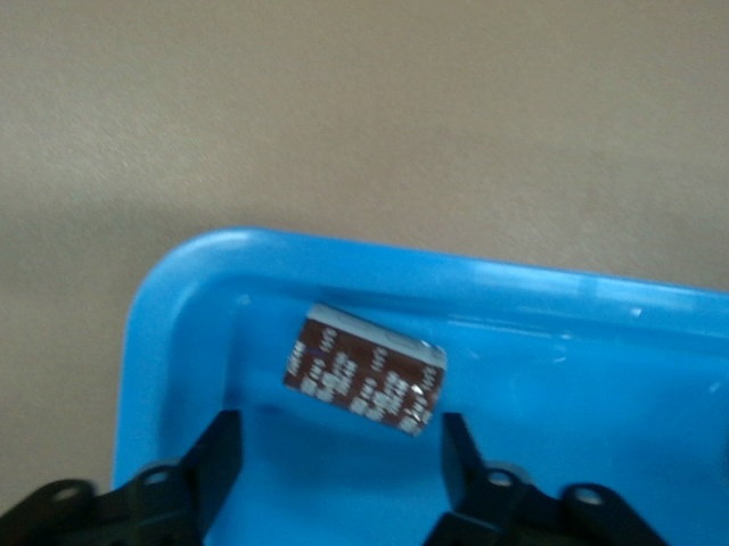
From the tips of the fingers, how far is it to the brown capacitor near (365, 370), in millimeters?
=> About 50 mm.
